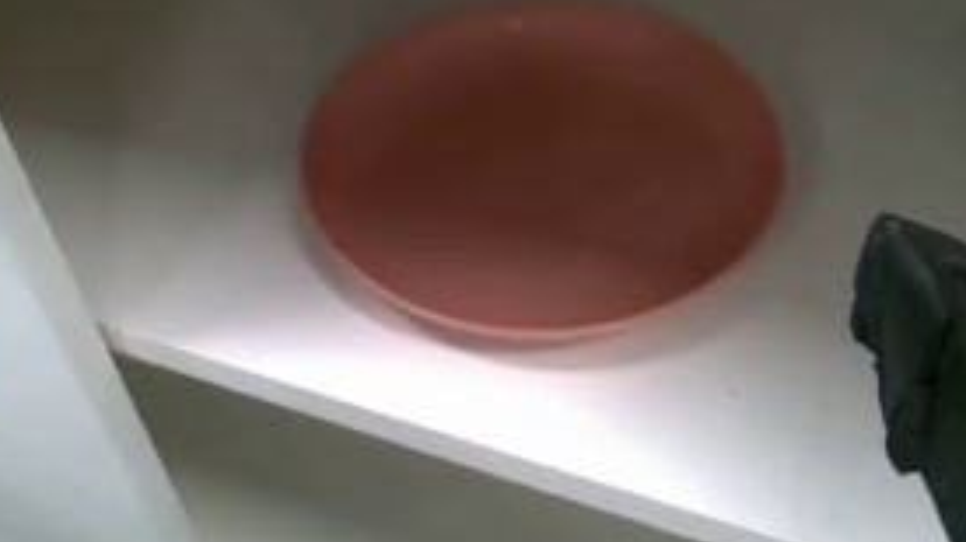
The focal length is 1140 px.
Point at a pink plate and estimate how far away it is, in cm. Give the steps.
Pixel: (544, 138)
Edges: (309, 199), (778, 141)
Apparent size = √((778 - 309)² + (199 - 141)²) = 473 px
Actual size ≈ 15.0 cm
Distance from the camera = focal length · actual size / apparent size = 1140 · 15.0 / 473 = 36.2 cm
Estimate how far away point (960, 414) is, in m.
0.10
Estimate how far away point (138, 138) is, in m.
0.42
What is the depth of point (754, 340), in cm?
33.2
